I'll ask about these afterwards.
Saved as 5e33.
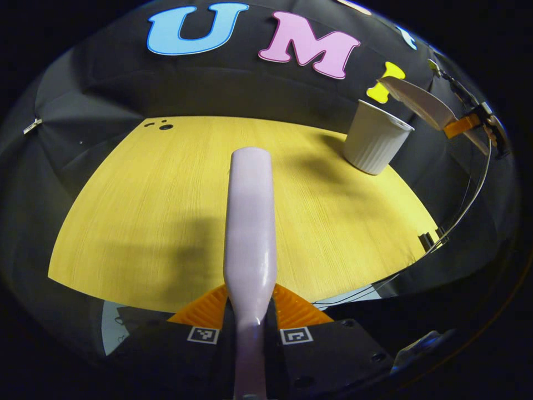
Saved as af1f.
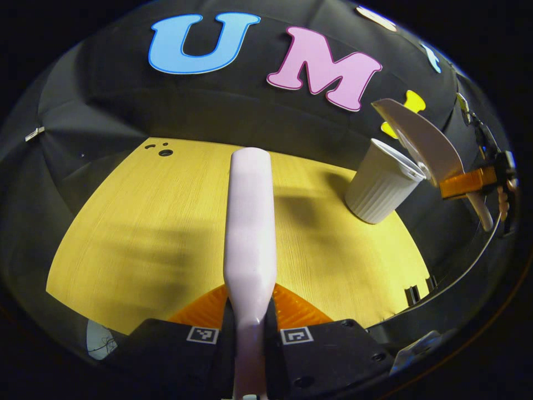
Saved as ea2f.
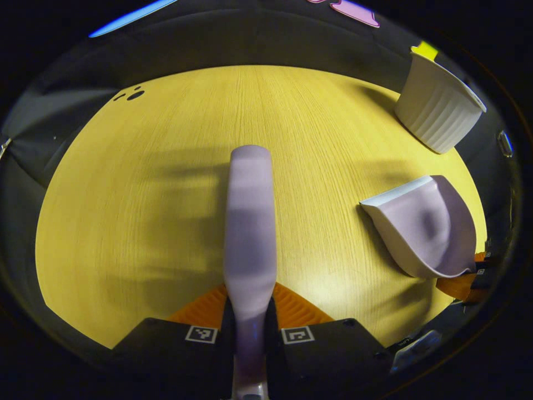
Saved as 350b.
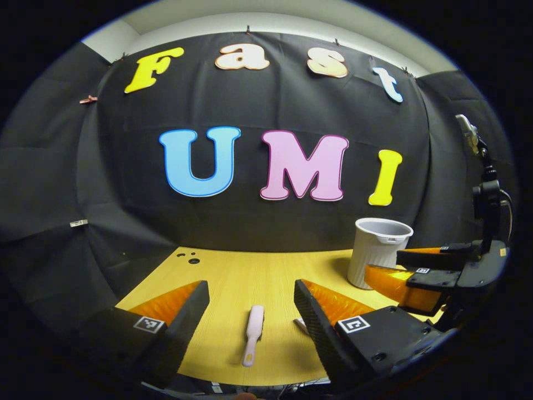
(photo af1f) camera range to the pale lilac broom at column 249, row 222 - 11.3 cm.
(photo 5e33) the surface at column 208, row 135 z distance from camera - 53.8 cm.
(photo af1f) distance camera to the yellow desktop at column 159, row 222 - 35.0 cm.
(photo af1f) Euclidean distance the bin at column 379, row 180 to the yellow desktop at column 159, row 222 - 60.7 cm.
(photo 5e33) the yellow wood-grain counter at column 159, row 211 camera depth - 29.4 cm.
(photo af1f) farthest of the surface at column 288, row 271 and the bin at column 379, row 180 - The bin at column 379, row 180.
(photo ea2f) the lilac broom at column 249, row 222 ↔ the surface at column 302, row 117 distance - 23.2 cm.
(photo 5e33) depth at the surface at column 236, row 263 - 10.2 cm.
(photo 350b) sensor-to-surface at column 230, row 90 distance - 46.7 cm.
